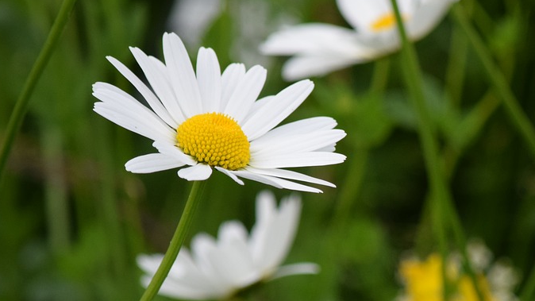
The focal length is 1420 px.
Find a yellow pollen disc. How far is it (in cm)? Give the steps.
Pixel: (214, 140)
Endpoints: (178, 126), (251, 156)
Size in pixels = √((251 - 178)² + (156 - 126)²) = 79 px
Actual size ≈ 1.4 cm
Depth = focal length · actual size / size in pixels = 1420 · 1.4 / 79 = 25.2 cm
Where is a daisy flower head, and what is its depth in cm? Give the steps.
Pixel: (217, 121)
Endpoints: (95, 84), (343, 157)
Size in pixels = √((343 - 95)² + (157 - 84)²) = 259 px
Actual size ≈ 4.7 cm
Depth = focal length · actual size / size in pixels = 1420 · 4.7 / 259 = 25.8 cm
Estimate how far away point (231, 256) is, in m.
0.315
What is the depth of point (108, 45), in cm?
41.1
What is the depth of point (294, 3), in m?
0.437
